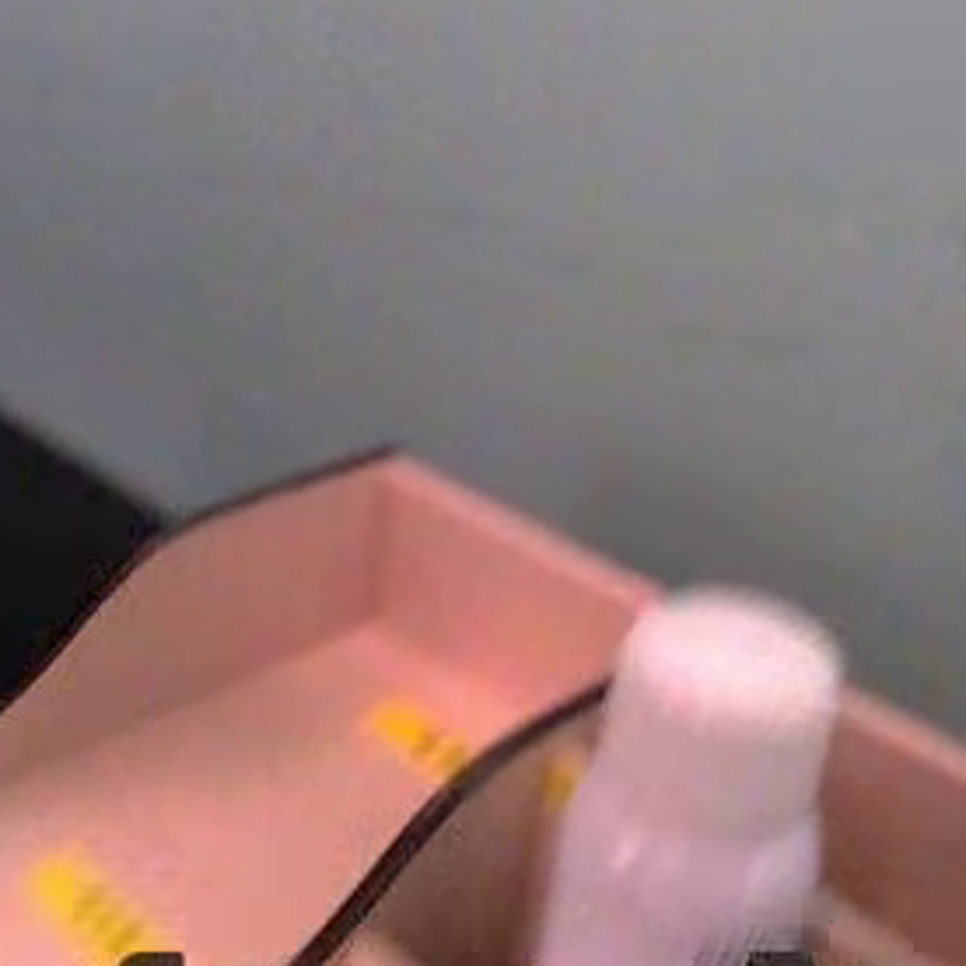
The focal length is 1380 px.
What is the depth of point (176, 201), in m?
0.575
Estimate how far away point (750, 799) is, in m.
0.215
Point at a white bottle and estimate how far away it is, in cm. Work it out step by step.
Position in the image: (684, 873)
Edge pixels: (556, 843), (809, 899)
Apparent size = sqrt((809 - 556)**2 + (899 - 843)**2) = 259 px
Physical size ~ 4.3 cm
Distance from the camera = focal length * physical size / apparent size = 1380 * 4.3 / 259 = 22.9 cm
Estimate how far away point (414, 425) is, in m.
0.516
